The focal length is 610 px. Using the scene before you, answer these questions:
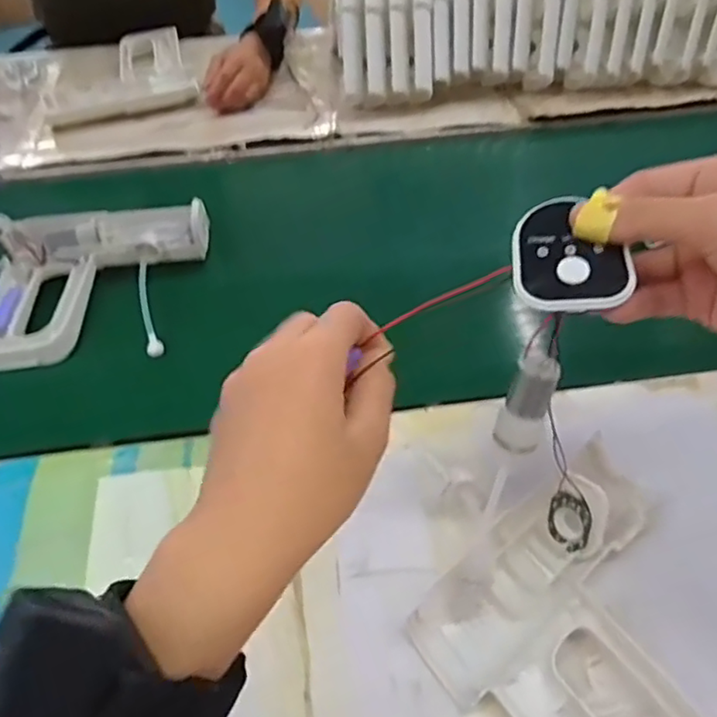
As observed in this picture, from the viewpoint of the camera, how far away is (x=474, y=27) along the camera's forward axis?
819mm

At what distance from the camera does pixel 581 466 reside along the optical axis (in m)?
0.453

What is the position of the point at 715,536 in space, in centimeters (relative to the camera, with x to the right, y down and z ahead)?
(25.2, 12.6, 43.0)

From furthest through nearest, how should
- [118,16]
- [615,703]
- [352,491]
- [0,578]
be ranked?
1. [118,16]
2. [0,578]
3. [615,703]
4. [352,491]

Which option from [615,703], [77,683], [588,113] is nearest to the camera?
[77,683]

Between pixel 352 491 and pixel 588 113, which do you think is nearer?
pixel 352 491

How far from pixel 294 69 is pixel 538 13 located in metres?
0.352

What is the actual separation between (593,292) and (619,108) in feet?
2.185

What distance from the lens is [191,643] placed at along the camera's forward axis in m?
0.205

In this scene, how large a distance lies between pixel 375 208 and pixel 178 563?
1.050m

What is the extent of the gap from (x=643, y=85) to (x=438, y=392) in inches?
24.76

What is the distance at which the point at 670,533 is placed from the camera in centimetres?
43.4

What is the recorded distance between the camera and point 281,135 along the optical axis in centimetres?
76.5

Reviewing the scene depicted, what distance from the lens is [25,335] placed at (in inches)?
21.82

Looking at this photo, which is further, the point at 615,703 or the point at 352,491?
the point at 615,703

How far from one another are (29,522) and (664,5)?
36.97 inches

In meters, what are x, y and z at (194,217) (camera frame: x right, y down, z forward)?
(-0.166, -0.143, 0.618)

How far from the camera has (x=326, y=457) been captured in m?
0.236

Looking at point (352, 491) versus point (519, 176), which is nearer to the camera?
point (352, 491)

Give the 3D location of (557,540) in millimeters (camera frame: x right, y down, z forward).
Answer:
(136, 124, 417)

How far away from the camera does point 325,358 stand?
250 millimetres

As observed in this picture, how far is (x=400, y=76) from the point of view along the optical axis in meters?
0.792

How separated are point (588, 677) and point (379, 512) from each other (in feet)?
0.546
